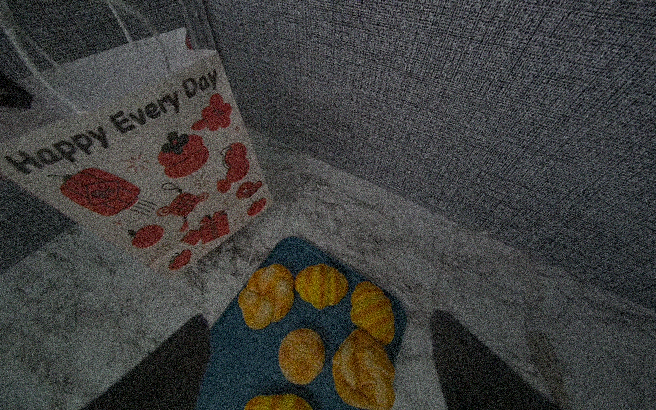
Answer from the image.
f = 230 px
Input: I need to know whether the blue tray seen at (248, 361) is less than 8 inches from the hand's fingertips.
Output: Nope.
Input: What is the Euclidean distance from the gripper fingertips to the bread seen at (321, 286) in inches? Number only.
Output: 11.6
